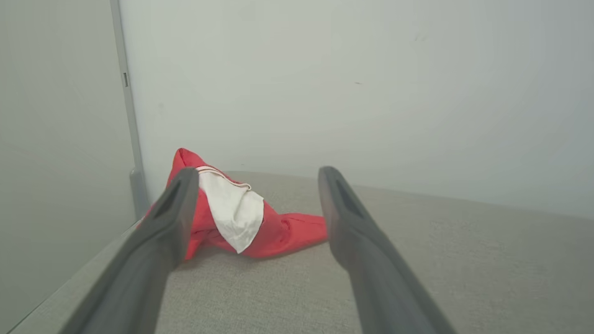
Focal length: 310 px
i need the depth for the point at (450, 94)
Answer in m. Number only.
0.619

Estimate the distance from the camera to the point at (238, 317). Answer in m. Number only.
0.284

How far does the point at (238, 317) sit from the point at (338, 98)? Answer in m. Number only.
0.508

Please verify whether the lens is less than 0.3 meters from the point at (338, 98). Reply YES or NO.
NO

